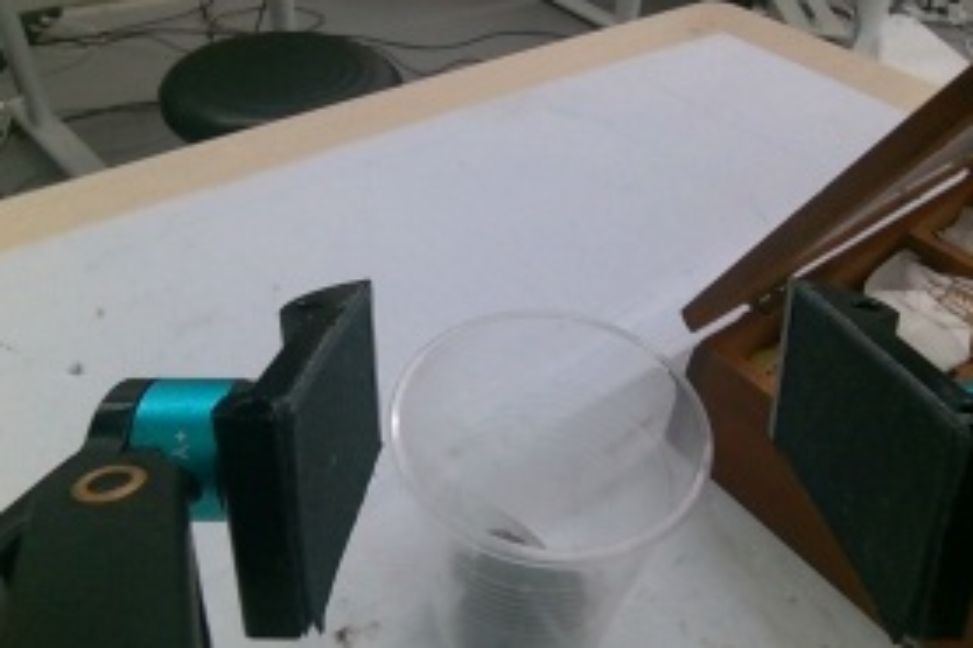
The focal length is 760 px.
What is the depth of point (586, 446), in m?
0.200
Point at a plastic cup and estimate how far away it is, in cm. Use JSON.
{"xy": [551, 429], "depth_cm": 20.3}
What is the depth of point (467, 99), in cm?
48.5
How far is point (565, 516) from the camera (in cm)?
20.2
